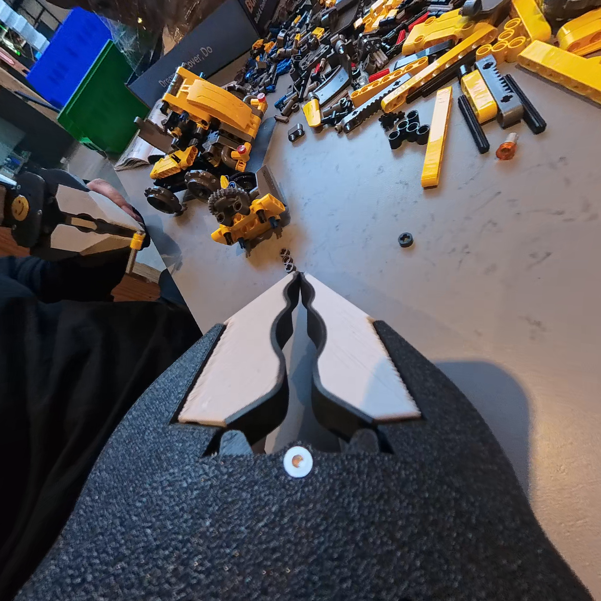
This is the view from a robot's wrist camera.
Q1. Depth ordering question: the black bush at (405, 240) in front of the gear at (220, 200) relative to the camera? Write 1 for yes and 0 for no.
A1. 1

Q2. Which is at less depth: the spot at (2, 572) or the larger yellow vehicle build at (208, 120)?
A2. The spot at (2, 572)

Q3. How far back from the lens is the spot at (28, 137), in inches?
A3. 170.3 in

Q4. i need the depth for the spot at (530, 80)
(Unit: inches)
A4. 5.4 in

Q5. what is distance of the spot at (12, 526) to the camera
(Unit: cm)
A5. 15.5 cm

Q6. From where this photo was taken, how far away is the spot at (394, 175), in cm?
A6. 16.3 cm

